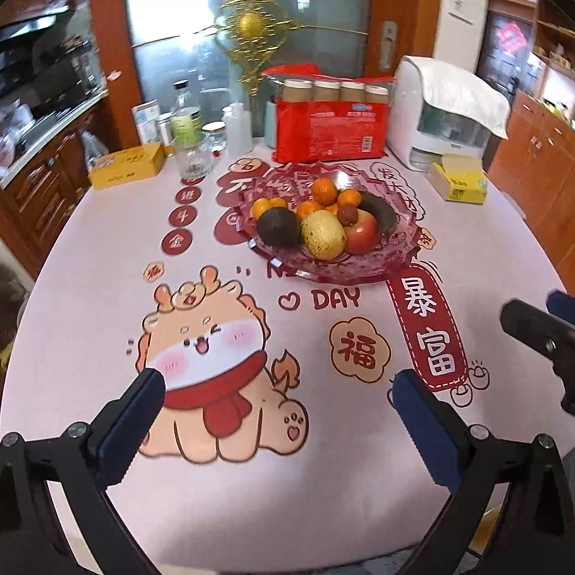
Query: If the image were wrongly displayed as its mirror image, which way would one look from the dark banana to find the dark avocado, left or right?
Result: right
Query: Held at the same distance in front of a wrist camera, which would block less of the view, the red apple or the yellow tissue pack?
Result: the red apple
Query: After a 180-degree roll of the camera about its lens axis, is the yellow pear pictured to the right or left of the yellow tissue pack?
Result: right
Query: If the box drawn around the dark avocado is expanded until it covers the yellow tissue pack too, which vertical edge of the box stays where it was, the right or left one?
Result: left
